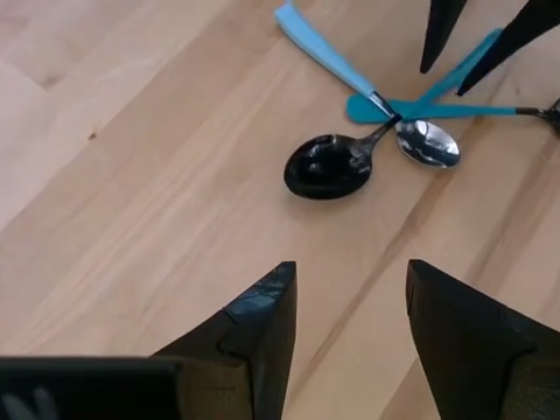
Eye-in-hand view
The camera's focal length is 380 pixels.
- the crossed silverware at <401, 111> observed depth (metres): 0.243
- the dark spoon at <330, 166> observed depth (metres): 0.216
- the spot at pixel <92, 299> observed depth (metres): 0.218
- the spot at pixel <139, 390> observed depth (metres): 0.036
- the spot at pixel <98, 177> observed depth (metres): 0.238
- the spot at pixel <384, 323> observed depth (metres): 0.209
